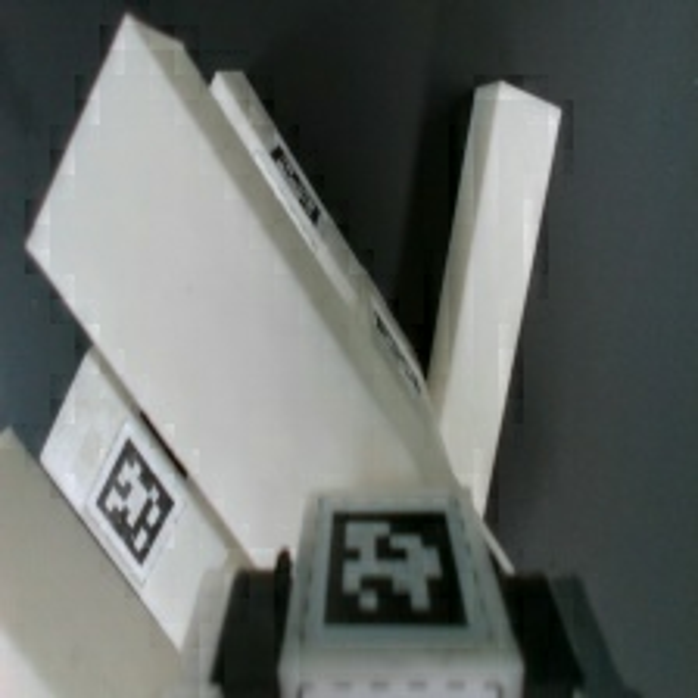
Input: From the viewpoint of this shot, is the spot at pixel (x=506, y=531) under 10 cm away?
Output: no
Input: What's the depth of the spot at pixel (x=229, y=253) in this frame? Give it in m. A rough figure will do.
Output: 0.09 m
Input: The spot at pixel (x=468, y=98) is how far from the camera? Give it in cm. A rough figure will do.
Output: 18 cm
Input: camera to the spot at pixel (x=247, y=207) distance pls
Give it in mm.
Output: 87 mm
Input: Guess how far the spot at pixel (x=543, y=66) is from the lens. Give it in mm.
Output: 180 mm
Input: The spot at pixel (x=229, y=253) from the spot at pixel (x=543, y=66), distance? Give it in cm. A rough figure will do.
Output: 14 cm
